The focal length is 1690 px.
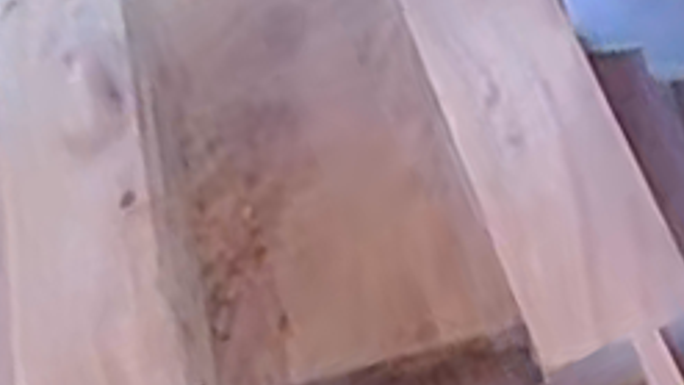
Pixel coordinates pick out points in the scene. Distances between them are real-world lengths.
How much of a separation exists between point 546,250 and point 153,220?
0.512 ft

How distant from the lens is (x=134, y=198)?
667 mm

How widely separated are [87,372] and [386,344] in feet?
0.401

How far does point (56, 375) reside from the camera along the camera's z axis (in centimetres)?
60.5

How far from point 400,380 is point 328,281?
0.050 m

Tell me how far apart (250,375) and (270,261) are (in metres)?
0.051

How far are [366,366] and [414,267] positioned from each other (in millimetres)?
45

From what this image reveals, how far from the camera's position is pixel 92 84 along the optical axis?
0.702 m

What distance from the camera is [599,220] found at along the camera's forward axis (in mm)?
609

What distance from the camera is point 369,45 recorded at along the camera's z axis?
75.2cm

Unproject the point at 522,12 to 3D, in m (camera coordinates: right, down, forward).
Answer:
(0.070, -0.070, 0.652)

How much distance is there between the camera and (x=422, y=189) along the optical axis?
70.4 centimetres

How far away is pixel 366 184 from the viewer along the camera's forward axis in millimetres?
713

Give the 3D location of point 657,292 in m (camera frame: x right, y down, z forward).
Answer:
(0.110, 0.035, 0.588)

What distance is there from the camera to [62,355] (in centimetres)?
61.0

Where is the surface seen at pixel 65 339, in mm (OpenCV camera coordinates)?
(-97, 51, 614)

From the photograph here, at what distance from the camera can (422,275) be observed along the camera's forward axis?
683 millimetres
